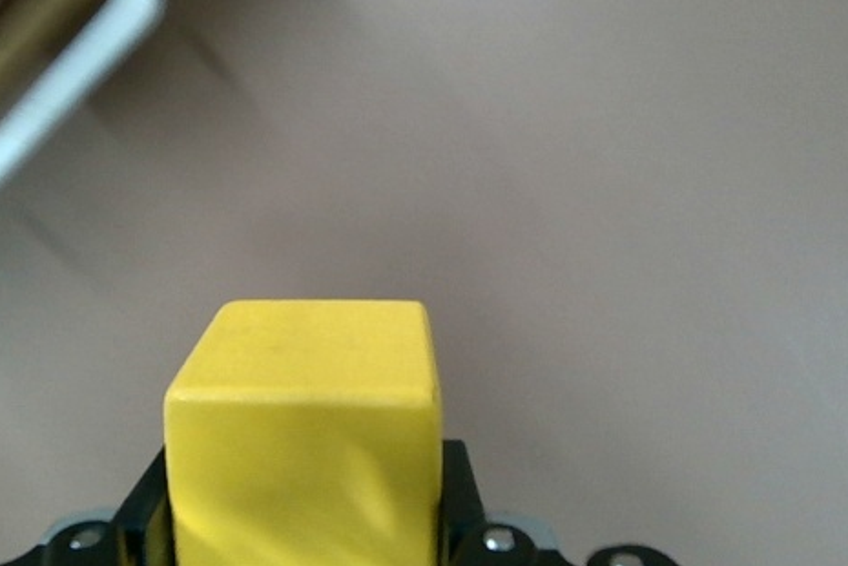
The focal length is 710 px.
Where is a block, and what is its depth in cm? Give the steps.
Position in the image: (301, 415)
Edge pixels: (168, 463), (440, 463)
Size in the image = 440 - 168 = 272 px
True size ~ 5.6 cm
Distance = focal length * true size / size in the image = 710 * 5.6 / 272 = 14.6 cm
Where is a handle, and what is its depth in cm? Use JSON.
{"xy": [132, 10], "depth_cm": 29.3}
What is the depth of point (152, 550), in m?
0.12
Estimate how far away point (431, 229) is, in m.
0.45
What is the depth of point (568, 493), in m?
0.47
